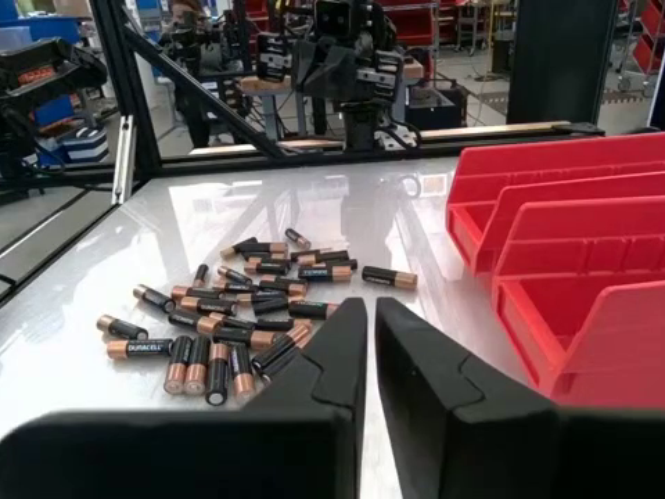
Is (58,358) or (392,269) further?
(392,269)

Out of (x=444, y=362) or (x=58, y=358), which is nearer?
(x=444, y=362)

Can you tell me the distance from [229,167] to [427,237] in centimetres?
41.3

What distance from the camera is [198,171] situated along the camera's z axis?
0.765 metres

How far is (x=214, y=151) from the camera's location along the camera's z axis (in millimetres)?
838

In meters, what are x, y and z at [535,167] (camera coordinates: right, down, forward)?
(0.184, -0.075, 0.406)

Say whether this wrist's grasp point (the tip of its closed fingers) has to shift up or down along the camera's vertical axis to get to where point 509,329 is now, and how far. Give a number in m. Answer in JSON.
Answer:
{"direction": "down", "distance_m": 0.034}

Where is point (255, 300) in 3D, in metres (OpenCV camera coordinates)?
(-0.067, 0.044, 0.388)

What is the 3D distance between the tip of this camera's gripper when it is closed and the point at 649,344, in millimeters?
177

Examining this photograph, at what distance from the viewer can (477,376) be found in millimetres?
67

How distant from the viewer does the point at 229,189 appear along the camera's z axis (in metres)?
0.674

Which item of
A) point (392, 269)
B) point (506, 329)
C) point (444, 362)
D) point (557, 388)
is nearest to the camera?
point (444, 362)

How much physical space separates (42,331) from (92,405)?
12.4cm

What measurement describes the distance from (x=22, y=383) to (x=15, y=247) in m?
0.305

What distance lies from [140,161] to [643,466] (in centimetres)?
81.7

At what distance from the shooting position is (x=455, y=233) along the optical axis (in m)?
0.416

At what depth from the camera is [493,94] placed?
4.660 metres

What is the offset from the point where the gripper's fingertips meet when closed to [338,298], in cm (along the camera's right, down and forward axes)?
(-0.4, 2.5, 28.1)

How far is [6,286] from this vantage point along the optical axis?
45.2 cm

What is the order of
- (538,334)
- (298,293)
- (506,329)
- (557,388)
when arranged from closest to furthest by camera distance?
(557,388)
(538,334)
(506,329)
(298,293)

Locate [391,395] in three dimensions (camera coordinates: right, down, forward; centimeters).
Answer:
(1.2, 3.0, 9.3)

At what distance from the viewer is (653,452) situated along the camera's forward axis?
3.5 cm

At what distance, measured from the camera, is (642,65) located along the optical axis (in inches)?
199.97

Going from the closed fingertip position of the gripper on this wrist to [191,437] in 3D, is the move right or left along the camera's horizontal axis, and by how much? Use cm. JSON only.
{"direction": "left", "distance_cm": 2.0}

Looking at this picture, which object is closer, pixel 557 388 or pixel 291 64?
pixel 557 388

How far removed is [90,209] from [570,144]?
64.8 cm

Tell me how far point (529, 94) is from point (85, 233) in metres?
3.118
